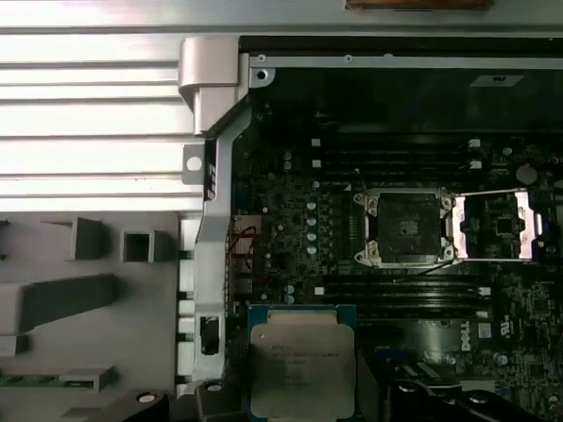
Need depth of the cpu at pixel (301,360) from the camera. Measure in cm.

roughly 15.2 centimeters

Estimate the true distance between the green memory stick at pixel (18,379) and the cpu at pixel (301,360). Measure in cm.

roughly 32.8 centimeters

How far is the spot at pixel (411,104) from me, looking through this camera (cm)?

roughly 28.5 centimeters

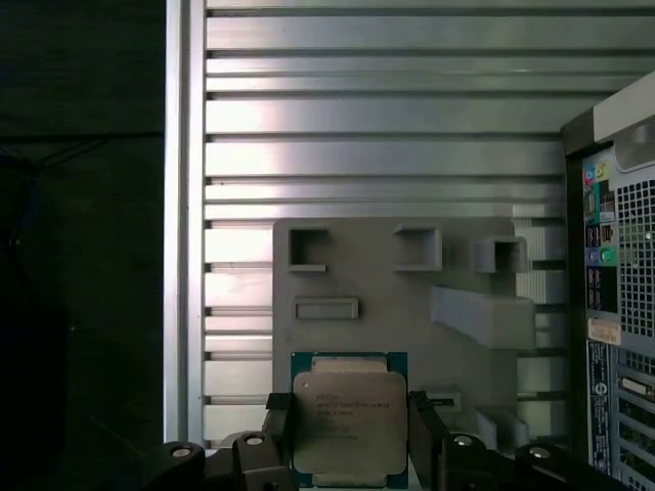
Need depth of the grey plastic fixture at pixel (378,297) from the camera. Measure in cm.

roughly 36.3 centimeters

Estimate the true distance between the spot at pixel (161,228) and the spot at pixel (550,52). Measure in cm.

roughly 111.7 centimeters

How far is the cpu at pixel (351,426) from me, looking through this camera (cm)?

roughly 15.1 centimeters

